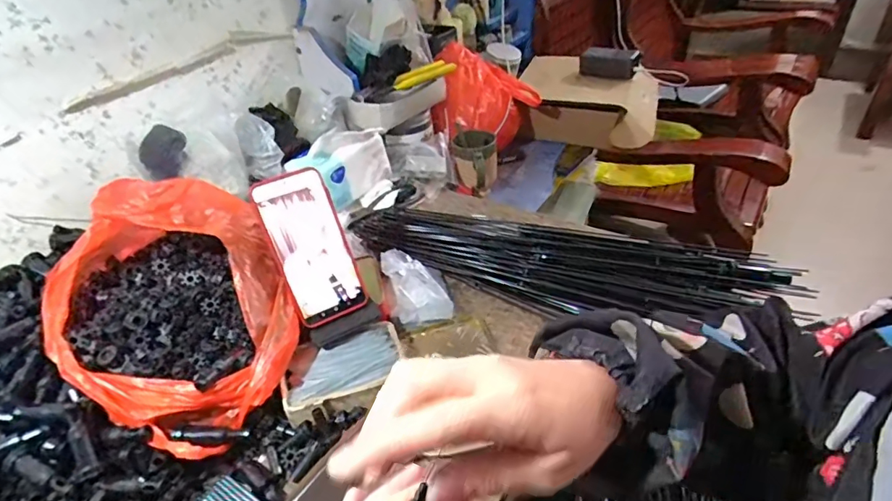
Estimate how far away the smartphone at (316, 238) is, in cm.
53.6
